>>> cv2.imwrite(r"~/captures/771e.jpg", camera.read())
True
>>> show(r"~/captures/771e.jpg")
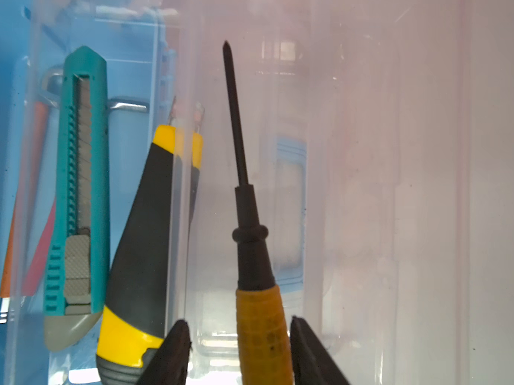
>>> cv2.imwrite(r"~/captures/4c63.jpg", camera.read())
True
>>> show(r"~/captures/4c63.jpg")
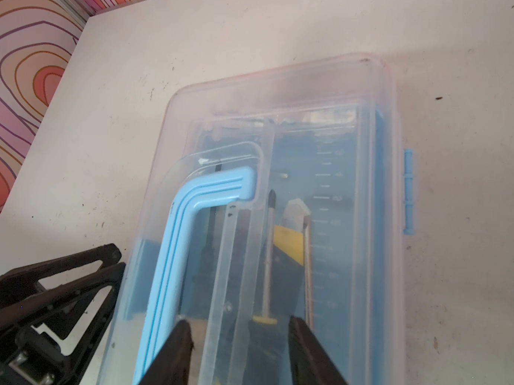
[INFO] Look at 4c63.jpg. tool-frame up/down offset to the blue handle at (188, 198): up: 2 cm
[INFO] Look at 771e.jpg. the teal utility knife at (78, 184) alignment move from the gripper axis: left: 9 cm, up: 3 cm
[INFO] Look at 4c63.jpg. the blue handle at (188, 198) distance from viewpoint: 15 cm
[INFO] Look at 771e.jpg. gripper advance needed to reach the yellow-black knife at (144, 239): 5 cm
